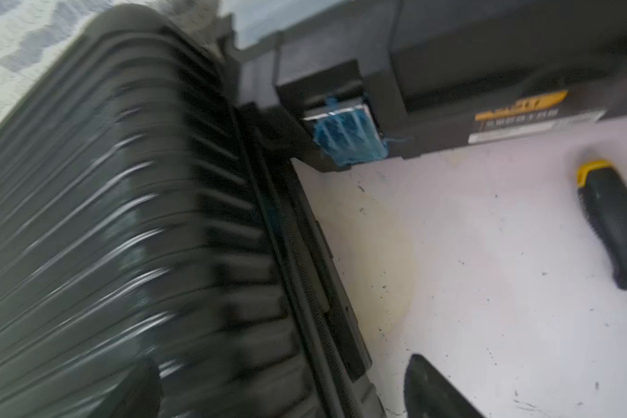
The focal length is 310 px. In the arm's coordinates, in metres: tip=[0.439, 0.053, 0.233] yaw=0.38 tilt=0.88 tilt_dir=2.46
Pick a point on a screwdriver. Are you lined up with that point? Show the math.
Screwdriver: at (603, 192)
Where the gripper would land, going straight down: (404, 321)
Gap right in the picture ~ 0.144 m
Gap up in the picture ~ 0.089 m
Picture right, in the arm's axes = (cos(yaw), sin(yaw)) = (cos(0.38), sin(0.38)) = (0.929, 0.371)
Picture up, in the arm's axes = (-sin(yaw), cos(yaw)) = (-0.371, 0.929)
Move = gap right * picture right + gap up * picture up = 0.144 * (0.929, 0.371) + 0.089 * (-0.371, 0.929) = (0.101, 0.136) m
New position = tip + move = (0.439, 0.053) + (0.101, 0.136) = (0.540, 0.189) m
Distance to move = sqrt(0.101**2 + 0.136**2) = 0.169 m
Lined up (within 0.02 m)? 0.169 >= 0.02, so no
